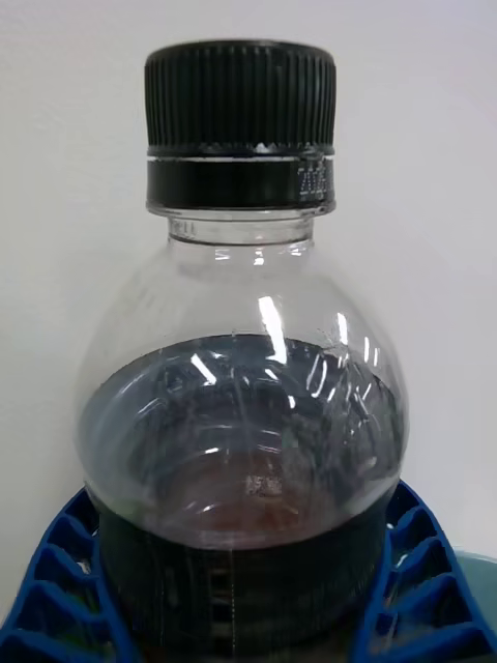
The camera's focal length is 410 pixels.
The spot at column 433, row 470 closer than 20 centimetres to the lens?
no
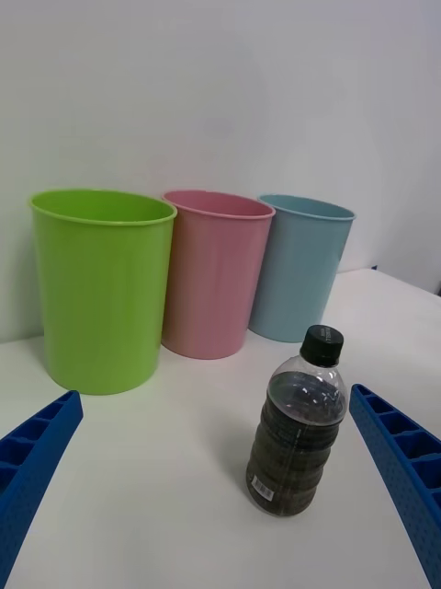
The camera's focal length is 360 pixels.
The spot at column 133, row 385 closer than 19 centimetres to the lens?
no
